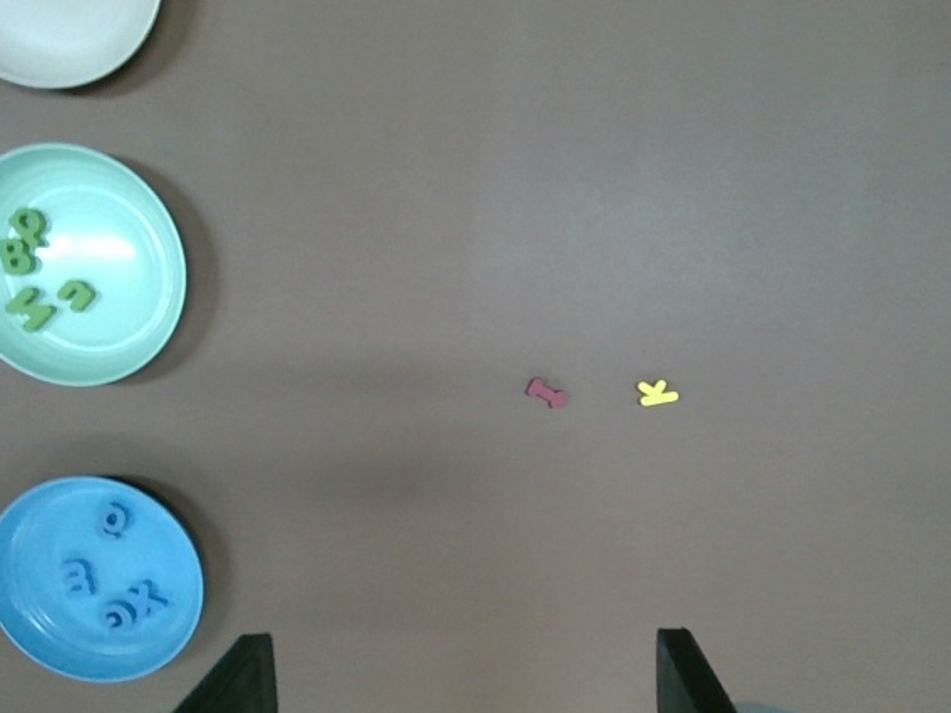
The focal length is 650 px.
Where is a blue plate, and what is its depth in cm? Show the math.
Location: (92, 569)
Edge pixels: (49, 668), (138, 490)
Apparent span = sqrt((138 - 49)^2 + (668 - 490)^2) = 199 px
True span ≈ 19.1 cm
Depth = focal length * true span / apparent span = 650 * 19.1 / 199 = 62.4 cm
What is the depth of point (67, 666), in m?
0.601
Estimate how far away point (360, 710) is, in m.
0.633
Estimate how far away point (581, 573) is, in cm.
60.8
